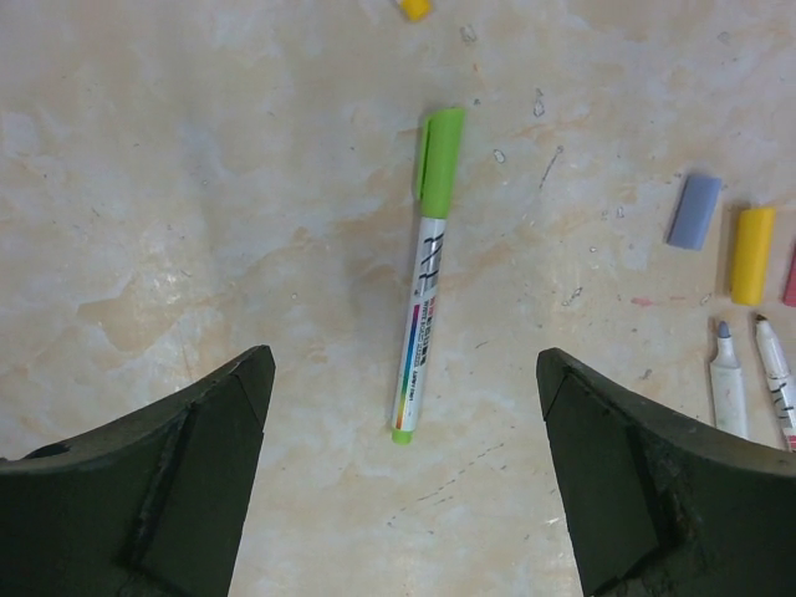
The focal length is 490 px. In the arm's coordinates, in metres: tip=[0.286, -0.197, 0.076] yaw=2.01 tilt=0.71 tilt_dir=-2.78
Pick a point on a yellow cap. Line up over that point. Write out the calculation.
Yellow cap: pixel (755, 223)
Spot straight below the gripper: (400, 320)
Offset right in the image ≈ 0.148 m
Offset up in the image ≈ 0.041 m
Image right, in the arm's axes = (cos(yaw), sin(yaw)) = (cos(2.01), sin(2.01)) = (-0.425, 0.905)
Image up, in the arm's axes = (-sin(yaw), cos(yaw)) = (-0.905, -0.425)
Move = offset right × image right + offset up × image up = 0.148 × (-0.425, 0.905) + 0.041 × (-0.905, -0.425) = (-0.100, 0.117) m
Target = tip + move = (0.286, -0.197) + (-0.100, 0.117) = (0.186, -0.080) m
Distance to move = √((-0.100)² + 0.117²) = 0.154 m
Lined up already (within 0.02 m)? 0.154 ≥ 0.02, so no
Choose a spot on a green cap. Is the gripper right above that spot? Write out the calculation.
Green cap: pixel (443, 127)
Spot straight below the gripper: (400, 320)
Offset right in the image ≈ 0.017 m
Offset up in the image ≈ 0.077 m
Image right, in the arm's axes = (cos(yaw), sin(yaw)) = (cos(2.01), sin(2.01)) = (-0.425, 0.905)
Image up, in the arm's axes = (-sin(yaw), cos(yaw)) = (-0.905, -0.425)
Move = offset right × image right + offset up × image up = 0.017 × (-0.425, 0.905) + 0.077 × (-0.905, -0.425) = (-0.077, -0.017) m
Target = tip + move = (0.286, -0.197) + (-0.077, -0.017) = (0.209, -0.214) m
Distance to move = √((-0.077)² + (-0.017)²) = 0.079 m
Lined up (within 0.02 m)? 0.079 ≥ 0.02, so no
